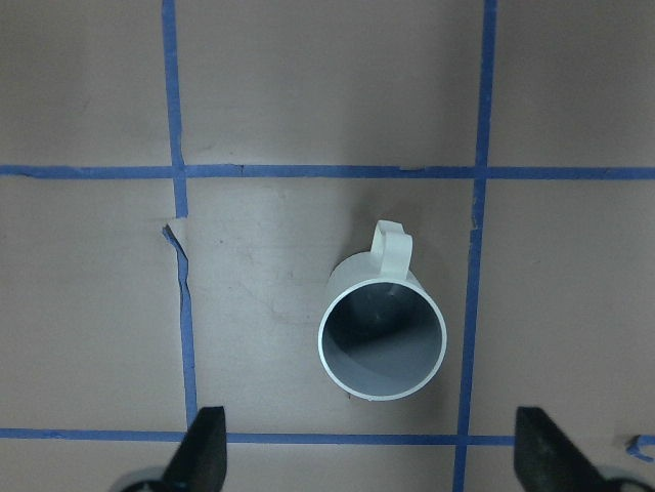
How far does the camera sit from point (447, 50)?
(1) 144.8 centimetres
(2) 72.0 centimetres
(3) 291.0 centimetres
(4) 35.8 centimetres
4
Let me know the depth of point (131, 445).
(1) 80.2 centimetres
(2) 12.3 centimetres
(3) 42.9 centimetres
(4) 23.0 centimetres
3
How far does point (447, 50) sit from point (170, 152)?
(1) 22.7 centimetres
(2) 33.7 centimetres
1
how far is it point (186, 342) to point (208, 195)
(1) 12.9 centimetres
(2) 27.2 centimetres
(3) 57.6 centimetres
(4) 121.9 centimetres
1
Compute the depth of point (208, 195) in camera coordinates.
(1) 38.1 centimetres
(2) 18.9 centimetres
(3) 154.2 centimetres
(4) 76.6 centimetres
1
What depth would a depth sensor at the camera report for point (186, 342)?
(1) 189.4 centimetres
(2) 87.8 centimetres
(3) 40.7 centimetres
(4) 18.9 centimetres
3
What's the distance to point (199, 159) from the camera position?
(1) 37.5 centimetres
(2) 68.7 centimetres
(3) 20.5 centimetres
1
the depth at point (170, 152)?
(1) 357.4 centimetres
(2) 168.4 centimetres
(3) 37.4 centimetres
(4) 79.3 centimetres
3
